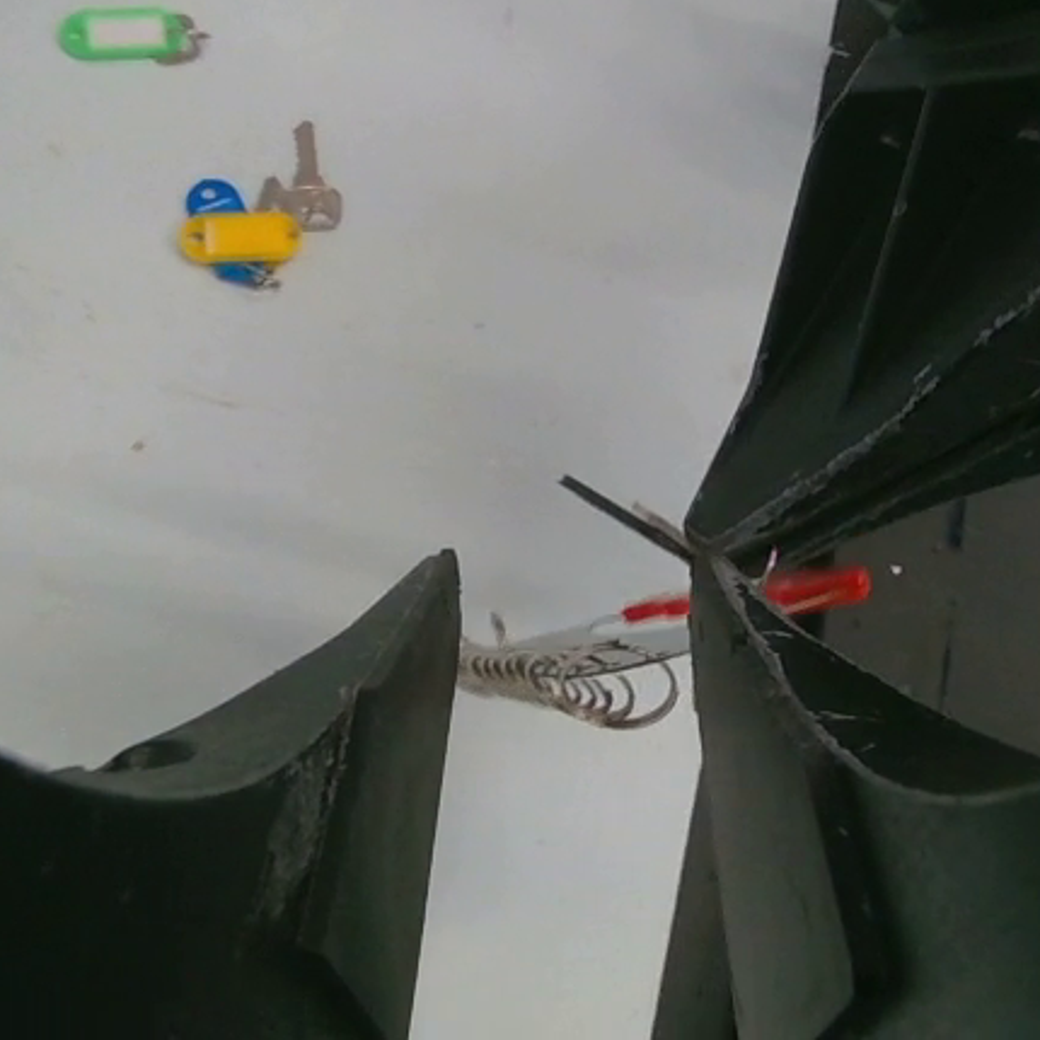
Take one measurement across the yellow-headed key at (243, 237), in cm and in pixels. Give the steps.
True size ≈ 4.8 cm
Endpoints: (179, 240), (298, 236)
Size in the image = √((298 - 179)² + (240 - 236)²) = 119 px
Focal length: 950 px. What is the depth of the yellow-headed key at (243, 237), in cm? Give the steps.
Distance from the camera = focal length · true size / size in the image = 950 · 4.8 / 119 = 38.3 cm
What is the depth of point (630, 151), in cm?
45.7
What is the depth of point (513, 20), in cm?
46.0
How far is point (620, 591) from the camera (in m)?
0.396
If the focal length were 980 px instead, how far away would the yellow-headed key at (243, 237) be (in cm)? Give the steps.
Distance from the camera = focal length · true size / size in the image = 980 · 4.8 / 119 = 39.5 cm
